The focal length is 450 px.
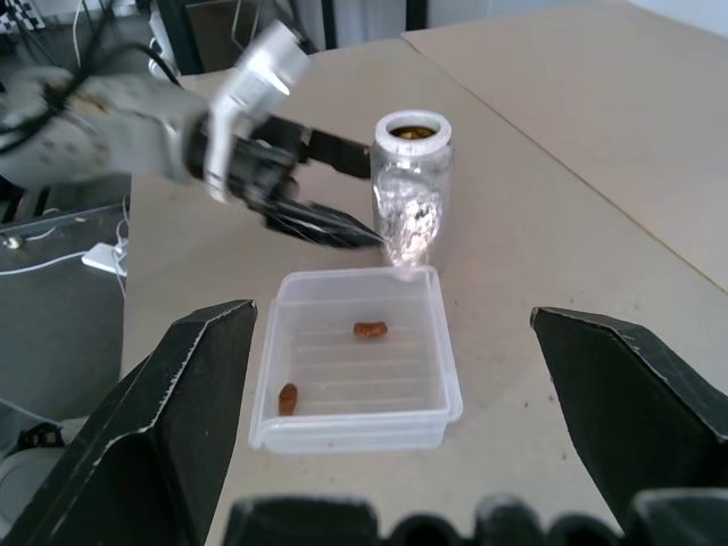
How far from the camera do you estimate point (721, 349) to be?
27.5cm

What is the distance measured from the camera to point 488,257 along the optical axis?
1.122 ft

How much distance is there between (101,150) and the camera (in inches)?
10.85

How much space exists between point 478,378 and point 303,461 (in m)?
0.114

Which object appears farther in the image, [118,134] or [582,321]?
[118,134]

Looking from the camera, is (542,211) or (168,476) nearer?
(168,476)

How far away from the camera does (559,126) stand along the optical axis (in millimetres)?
474

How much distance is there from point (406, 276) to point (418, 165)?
68 millimetres

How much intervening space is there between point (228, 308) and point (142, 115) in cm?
23.0

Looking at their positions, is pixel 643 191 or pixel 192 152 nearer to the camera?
pixel 192 152

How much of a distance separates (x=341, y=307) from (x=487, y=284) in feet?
0.355

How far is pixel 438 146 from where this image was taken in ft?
0.866

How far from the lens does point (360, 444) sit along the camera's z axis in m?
0.241

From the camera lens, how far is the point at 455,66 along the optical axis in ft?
1.986

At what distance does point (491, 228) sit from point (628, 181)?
0.147 metres

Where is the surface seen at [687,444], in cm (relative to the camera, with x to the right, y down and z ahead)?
(4.5, 2.3, 6.1)

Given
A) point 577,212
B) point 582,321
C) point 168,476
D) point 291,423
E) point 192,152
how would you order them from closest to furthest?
point 168,476 → point 582,321 → point 291,423 → point 192,152 → point 577,212

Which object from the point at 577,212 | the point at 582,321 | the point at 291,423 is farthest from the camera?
the point at 577,212

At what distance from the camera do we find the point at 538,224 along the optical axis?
0.366 m

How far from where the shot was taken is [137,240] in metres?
0.378

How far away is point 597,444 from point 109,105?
29.8cm

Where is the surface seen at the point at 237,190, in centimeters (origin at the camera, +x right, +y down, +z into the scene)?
(-7.6, -5.3, 28.0)

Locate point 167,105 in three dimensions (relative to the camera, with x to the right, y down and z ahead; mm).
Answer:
(-117, -104, 272)
